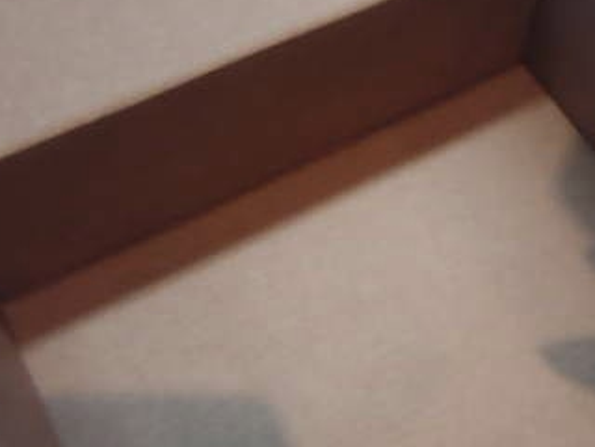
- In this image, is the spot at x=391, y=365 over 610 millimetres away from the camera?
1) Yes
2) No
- 2
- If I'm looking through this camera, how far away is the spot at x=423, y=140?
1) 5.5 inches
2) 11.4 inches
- 2
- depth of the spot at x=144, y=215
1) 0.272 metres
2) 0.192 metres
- 1
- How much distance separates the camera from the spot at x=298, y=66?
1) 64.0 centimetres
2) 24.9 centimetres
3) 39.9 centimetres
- 2
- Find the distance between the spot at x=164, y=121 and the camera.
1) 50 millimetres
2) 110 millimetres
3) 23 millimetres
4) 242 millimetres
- 4
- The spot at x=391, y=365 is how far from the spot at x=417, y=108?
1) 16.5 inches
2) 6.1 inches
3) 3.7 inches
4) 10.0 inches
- 3
